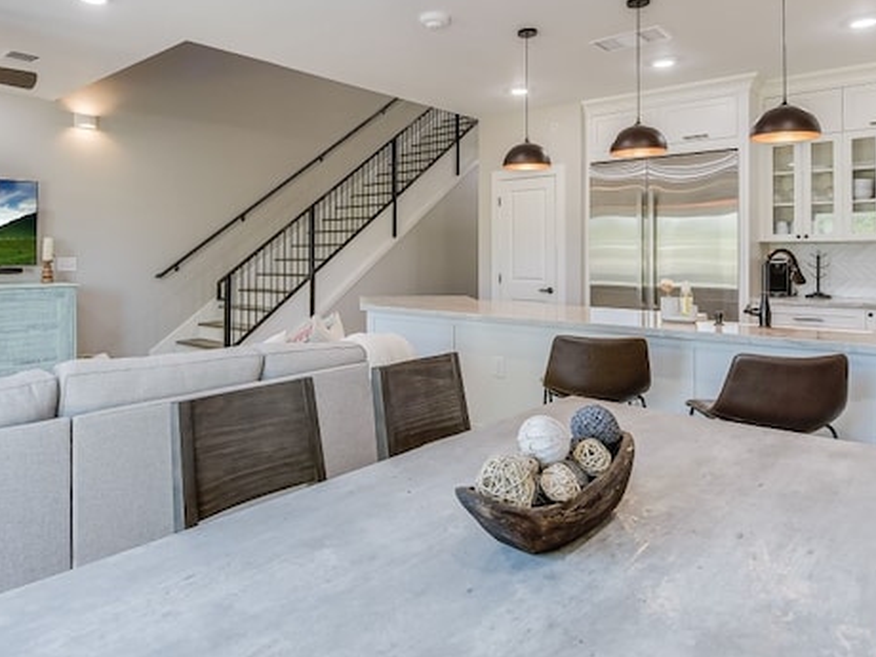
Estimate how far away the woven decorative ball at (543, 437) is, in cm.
124.7
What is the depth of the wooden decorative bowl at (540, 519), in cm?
108.6
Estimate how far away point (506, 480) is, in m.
1.115
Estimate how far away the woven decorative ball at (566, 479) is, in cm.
113.4
